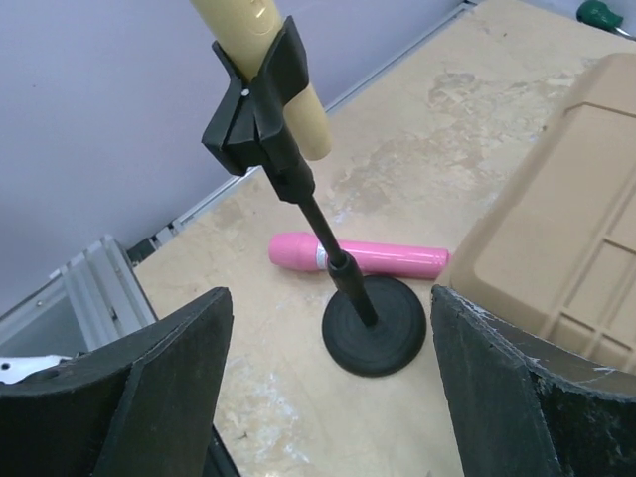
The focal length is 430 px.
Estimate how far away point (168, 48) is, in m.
0.516
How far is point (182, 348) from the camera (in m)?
0.102
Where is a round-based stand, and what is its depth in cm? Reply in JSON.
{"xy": [372, 350], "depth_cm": 43.2}
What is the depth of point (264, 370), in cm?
46.9
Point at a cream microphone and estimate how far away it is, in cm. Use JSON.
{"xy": [243, 22], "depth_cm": 19.0}
